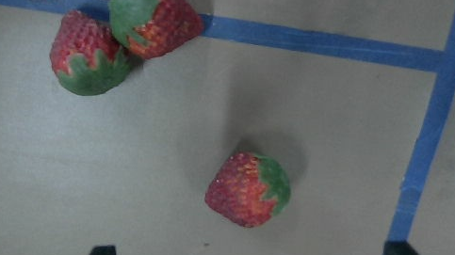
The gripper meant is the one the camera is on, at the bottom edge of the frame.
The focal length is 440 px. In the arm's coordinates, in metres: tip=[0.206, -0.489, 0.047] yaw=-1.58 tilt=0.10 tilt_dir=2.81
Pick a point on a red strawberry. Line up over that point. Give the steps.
Red strawberry: pixel (249, 189)
Going straight down, the gripper lands at: (245, 222)
Error right in the image ≈ 0.002 m
Error up in the image ≈ 0.015 m
Image right, in the arm's axes = (cos(yaw), sin(yaw)) = (cos(-1.58), sin(-1.58)) = (-0.009, -1.000)
Image up, in the arm's axes = (-sin(yaw), cos(yaw)) = (1.000, -0.009)
Move = error right · image right + error up · image up = 0.002 · (-0.009, -1.000) + 0.015 · (1.000, -0.009) = (0.015, -0.002) m
New position = tip + move = (0.206, -0.489) + (0.015, -0.002) = (0.221, -0.491) m
Distance to move = √(0.015² + (-0.002)²) = 0.015 m
Lined up to begin with (within 0.02 m)? 0.015 < 0.02, so yes
